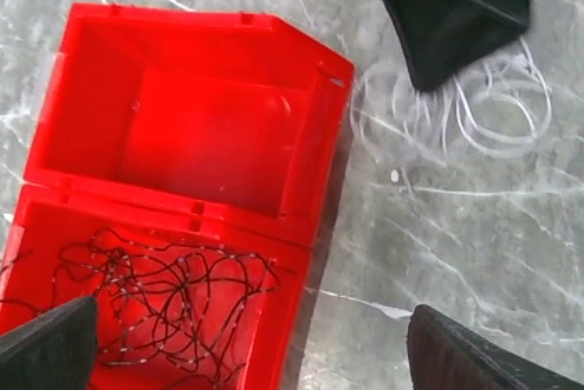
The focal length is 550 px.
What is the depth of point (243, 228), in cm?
30.3
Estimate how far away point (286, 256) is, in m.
0.322
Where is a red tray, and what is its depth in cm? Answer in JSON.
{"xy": [193, 114], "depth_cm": 39.7}
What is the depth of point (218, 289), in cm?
37.2
